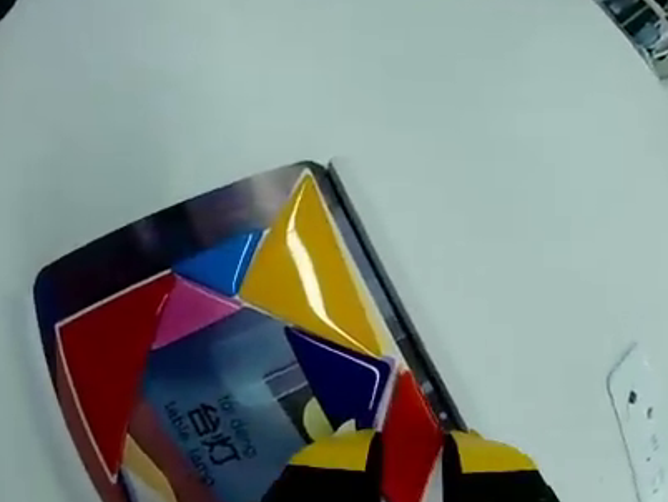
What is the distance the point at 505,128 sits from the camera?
0.708ft

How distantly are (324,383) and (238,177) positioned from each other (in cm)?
10.3

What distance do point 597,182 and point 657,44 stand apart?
4369mm

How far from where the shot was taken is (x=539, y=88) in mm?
246

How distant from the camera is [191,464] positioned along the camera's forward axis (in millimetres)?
105

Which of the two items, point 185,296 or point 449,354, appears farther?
point 449,354

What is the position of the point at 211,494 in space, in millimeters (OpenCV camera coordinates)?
(-51, 87, 102)

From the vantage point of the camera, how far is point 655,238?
0.23 m

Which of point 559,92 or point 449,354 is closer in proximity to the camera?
point 449,354

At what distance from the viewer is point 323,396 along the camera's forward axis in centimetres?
12.2

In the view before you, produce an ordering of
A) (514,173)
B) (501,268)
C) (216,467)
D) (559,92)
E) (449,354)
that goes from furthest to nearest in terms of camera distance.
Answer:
1. (559,92)
2. (514,173)
3. (501,268)
4. (449,354)
5. (216,467)

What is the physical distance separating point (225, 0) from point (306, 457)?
0.28 metres

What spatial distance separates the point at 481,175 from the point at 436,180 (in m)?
0.03

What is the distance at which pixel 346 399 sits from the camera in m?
0.12

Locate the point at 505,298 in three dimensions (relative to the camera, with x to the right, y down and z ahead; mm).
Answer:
(92, 26, 173)

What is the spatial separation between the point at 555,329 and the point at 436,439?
10.9 cm

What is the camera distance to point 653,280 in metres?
0.21

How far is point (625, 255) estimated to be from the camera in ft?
0.69

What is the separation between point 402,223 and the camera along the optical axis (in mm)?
175

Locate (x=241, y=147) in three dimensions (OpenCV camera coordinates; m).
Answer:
(-0.049, -0.052, 0.171)

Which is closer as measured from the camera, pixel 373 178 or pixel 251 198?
pixel 251 198

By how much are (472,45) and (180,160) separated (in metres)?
0.24

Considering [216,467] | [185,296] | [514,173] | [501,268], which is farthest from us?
[514,173]
